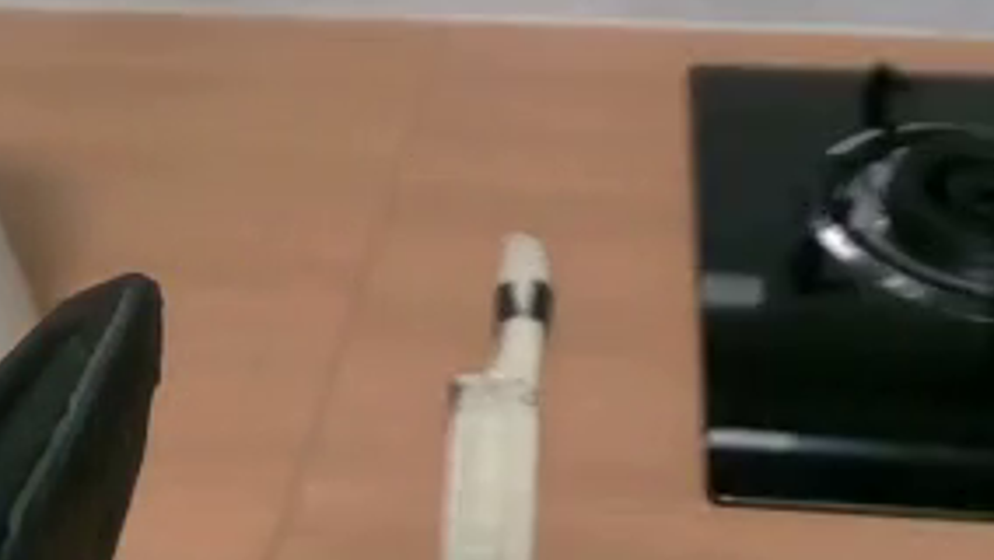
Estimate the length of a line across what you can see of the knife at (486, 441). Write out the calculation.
Physical size ≈ 4.4 cm
Endpoints: (445, 439), (535, 445)
Size in pixels = √((535 - 445)² + (445 - 439)²) = 90 px
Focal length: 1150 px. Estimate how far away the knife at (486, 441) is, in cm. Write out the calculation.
Depth = focal length × physical size / size in pixels = 1150 × 4.4 / 90 = 56.2 cm
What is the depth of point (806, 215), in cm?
69.2
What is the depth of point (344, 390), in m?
0.586
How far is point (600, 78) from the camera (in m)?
0.824
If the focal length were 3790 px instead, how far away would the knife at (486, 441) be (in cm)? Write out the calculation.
Depth = focal length × physical size / size in pixels = 3790 × 4.4 / 90 = 185.3 cm
